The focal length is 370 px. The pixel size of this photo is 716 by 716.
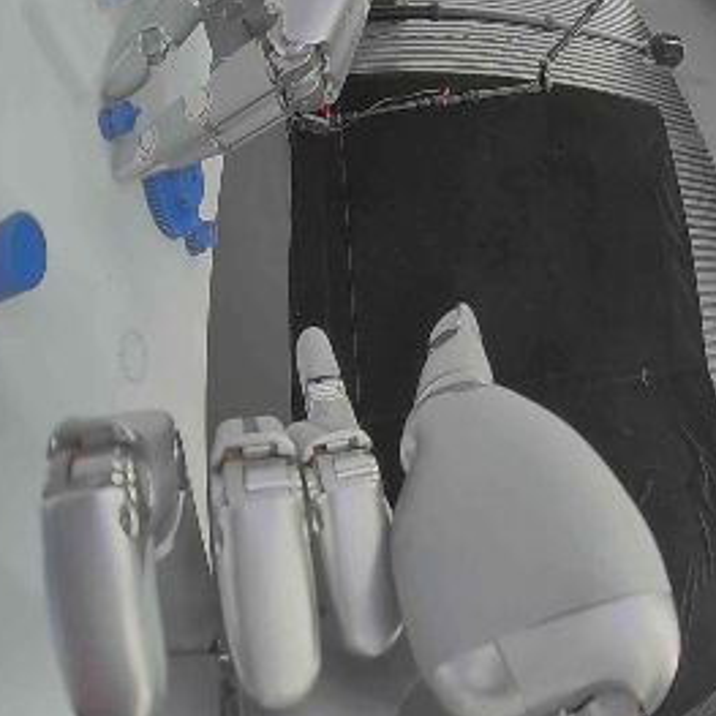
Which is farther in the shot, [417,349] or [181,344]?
[417,349]

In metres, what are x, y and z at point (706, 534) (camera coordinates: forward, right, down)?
(0.661, 0.949, 0.397)

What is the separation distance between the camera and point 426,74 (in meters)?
0.860

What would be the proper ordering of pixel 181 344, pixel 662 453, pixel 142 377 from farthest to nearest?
pixel 662 453
pixel 181 344
pixel 142 377

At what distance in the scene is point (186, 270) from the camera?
25.5cm

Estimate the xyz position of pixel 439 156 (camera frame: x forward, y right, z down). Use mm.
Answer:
(898, 203, -429)

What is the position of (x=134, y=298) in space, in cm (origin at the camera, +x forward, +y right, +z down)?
(19.0, -12.7, -2.7)

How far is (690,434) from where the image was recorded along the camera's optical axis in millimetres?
721

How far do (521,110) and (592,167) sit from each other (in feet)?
0.810

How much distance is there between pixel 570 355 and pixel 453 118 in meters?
0.603

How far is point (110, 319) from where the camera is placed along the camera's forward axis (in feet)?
0.546

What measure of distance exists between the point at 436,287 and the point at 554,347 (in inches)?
12.27

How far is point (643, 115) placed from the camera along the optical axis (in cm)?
87.6

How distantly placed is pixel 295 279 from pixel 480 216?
0.477 meters

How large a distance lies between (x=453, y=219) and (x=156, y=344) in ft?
2.624

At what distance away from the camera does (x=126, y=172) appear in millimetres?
168

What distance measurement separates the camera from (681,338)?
2.512 ft

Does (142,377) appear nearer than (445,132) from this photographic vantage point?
Yes

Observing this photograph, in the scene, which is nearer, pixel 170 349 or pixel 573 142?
pixel 170 349

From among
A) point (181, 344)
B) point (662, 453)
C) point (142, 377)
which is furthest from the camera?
point (662, 453)

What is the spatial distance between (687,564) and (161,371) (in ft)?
3.849

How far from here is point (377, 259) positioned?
876 millimetres

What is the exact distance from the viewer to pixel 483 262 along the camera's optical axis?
85.1cm
